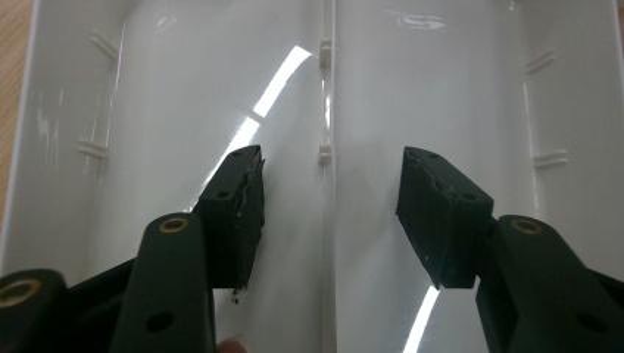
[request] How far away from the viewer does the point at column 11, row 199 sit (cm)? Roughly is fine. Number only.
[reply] 9
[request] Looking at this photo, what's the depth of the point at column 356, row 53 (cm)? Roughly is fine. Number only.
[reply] 13
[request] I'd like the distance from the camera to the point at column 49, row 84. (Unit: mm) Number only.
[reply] 97
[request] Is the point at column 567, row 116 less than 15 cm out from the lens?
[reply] yes
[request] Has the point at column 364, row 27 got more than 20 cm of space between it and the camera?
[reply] no
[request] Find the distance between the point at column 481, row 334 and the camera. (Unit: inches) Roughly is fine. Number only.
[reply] 4
